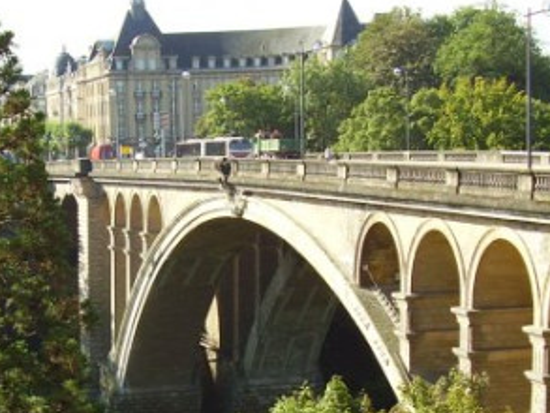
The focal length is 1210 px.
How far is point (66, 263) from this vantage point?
963 inches

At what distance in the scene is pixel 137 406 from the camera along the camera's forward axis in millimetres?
51159

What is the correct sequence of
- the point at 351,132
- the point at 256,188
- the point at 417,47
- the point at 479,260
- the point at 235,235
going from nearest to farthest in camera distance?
the point at 479,260
the point at 256,188
the point at 235,235
the point at 351,132
the point at 417,47

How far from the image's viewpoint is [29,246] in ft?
77.7

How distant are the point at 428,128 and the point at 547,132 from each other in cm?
844

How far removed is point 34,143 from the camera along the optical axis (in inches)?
947

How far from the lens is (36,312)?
24.0 metres

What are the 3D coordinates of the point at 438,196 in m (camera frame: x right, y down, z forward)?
(2.96, -0.19, 22.35)

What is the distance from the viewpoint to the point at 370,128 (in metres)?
59.8

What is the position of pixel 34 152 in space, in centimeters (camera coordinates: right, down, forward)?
(-482, -107, 2408)

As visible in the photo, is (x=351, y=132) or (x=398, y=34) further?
(x=398, y=34)

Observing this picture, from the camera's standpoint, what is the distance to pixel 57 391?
78.9 feet

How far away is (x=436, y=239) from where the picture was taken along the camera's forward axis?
23.6m

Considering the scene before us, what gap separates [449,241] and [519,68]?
4958 centimetres

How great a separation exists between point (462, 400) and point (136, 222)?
102ft

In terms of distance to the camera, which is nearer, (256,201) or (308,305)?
(256,201)

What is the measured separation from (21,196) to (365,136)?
125ft

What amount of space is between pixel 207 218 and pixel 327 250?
10.6m

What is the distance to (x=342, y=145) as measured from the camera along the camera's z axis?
64061 mm

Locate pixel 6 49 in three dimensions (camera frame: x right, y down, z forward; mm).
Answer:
(-5424, -3171, 24194)

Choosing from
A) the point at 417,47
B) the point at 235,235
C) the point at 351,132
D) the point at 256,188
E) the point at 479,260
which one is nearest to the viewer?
the point at 479,260

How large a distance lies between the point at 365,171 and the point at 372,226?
1198 millimetres

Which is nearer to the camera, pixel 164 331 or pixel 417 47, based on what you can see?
pixel 164 331
